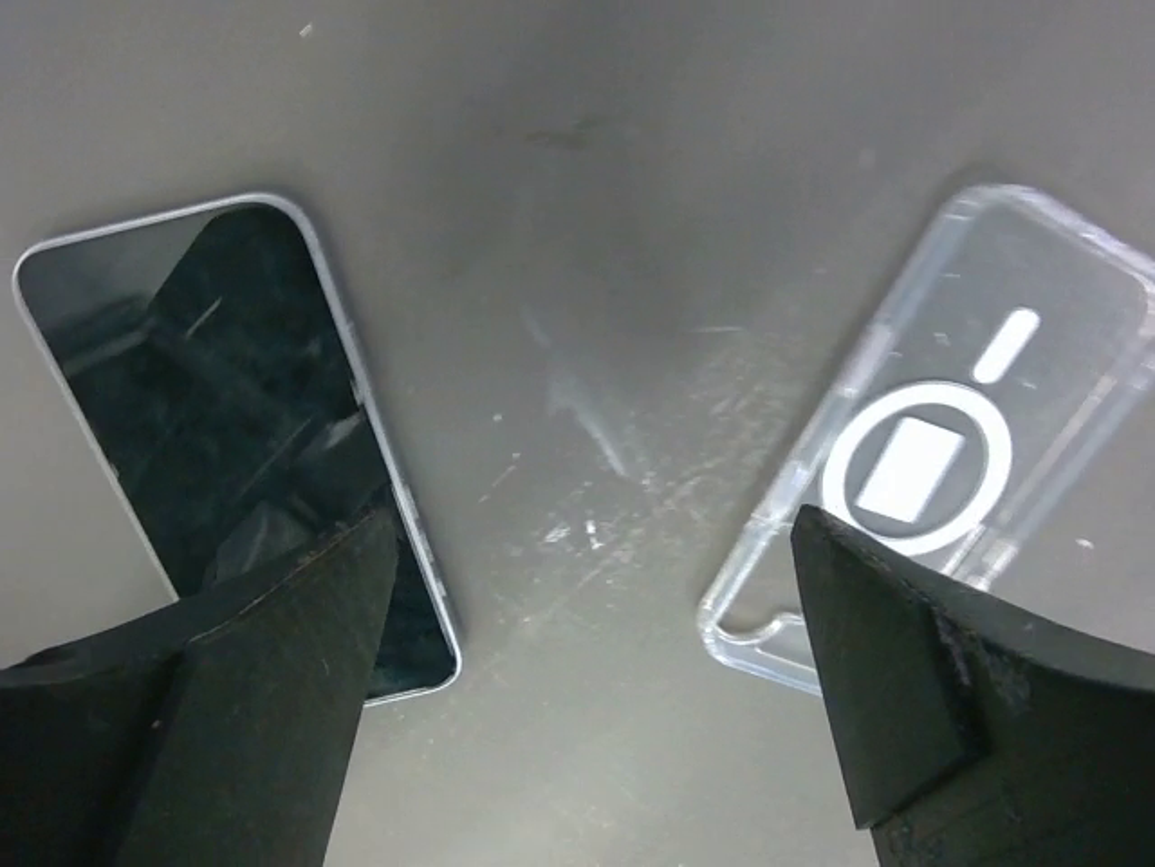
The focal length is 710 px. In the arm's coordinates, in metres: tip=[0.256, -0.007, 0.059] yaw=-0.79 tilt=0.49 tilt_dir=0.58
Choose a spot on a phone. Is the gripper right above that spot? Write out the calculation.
Phone: pixel (194, 333)
Spot straight below the gripper: (574, 437)
Gap right in the picture ≈ -0.093 m
Gap up in the picture ≈ 0.034 m
Picture right, in the arm's axes = (cos(yaw), sin(yaw)) = (cos(-0.79), sin(-0.79)) = (0.704, -0.710)
Picture up, in the arm's axes = (-sin(yaw), cos(yaw)) = (0.710, 0.704)
Move = gap right × picture right + gap up × picture up = -0.093 × (0.704, -0.710) + 0.034 × (0.710, 0.704) = (-0.041, 0.090) m
New position = tip + move = (0.256, -0.007) + (-0.041, 0.090) = (0.215, 0.083) m
Distance to move = √((-0.041)² + 0.090²) = 0.099 m
Lined up (within 0.02 m)? 0.099 ≥ 0.02, so no
